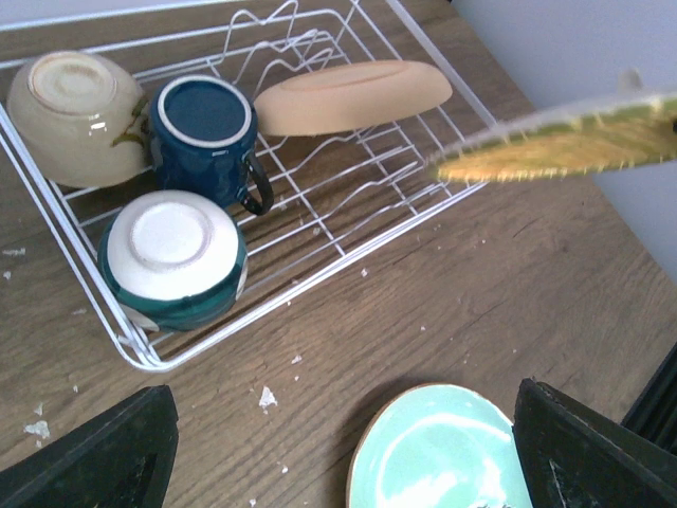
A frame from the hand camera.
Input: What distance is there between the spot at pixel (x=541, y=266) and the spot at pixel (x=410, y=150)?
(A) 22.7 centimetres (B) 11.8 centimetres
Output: A
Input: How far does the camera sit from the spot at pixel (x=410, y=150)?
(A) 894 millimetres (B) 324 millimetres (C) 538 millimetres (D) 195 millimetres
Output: C
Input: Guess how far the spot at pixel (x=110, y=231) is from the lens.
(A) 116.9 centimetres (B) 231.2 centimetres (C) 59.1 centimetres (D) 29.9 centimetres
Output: D
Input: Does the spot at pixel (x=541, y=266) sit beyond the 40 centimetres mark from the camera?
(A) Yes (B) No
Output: A
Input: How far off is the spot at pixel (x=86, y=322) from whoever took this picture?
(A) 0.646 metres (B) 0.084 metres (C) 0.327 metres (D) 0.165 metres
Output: C
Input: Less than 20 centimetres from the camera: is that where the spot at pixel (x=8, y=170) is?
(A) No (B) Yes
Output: A
